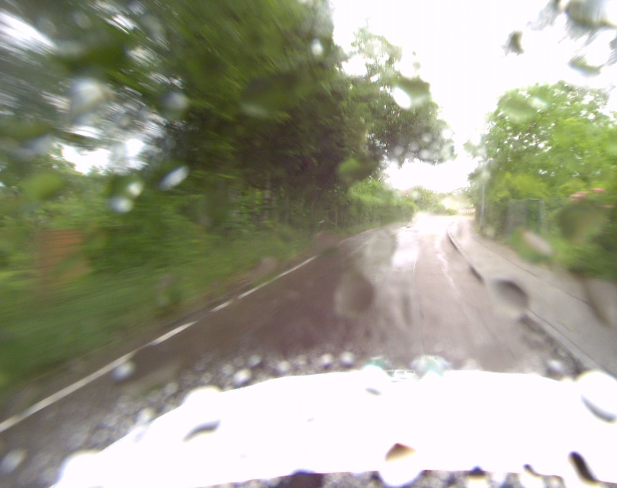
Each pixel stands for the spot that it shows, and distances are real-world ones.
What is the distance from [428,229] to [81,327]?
2261 centimetres

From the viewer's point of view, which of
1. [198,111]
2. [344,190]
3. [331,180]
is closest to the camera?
[198,111]

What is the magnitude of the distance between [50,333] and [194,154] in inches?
168

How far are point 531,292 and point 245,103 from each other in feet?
17.5

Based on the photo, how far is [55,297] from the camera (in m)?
5.48

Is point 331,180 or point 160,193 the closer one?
point 160,193

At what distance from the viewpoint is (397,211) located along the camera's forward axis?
37.3 meters

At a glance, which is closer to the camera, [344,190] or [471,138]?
[344,190]

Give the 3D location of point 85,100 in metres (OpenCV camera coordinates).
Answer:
(-2.15, -1.44, 4.80)

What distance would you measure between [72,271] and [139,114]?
286cm

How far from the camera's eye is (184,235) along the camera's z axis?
323 inches

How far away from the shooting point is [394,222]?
1378 inches

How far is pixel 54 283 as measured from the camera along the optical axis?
6081mm

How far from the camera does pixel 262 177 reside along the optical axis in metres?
11.8

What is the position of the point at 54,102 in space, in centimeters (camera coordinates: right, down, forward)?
(-245, -142, 486)

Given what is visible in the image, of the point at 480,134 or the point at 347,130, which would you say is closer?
the point at 347,130

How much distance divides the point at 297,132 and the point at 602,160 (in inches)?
615

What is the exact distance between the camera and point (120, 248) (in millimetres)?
6933

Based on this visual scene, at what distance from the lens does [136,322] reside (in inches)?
233

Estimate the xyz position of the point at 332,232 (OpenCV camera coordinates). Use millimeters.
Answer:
(1226, -530, 19797)

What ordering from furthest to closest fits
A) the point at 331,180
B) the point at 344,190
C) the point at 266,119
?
the point at 344,190 > the point at 331,180 > the point at 266,119

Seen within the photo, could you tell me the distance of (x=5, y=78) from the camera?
4.74m

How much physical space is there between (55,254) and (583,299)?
22.9 feet
